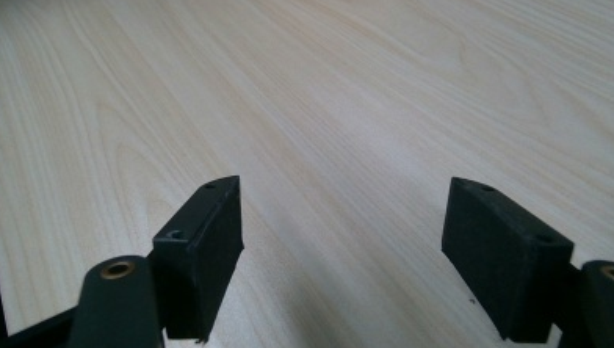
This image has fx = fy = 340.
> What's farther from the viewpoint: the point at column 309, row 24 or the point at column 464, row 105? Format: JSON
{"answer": "point at column 309, row 24"}
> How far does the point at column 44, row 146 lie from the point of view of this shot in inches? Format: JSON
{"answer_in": 7.3}
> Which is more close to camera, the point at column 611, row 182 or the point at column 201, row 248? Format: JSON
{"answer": "point at column 201, row 248"}
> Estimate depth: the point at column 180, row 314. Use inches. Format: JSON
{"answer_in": 2.8}
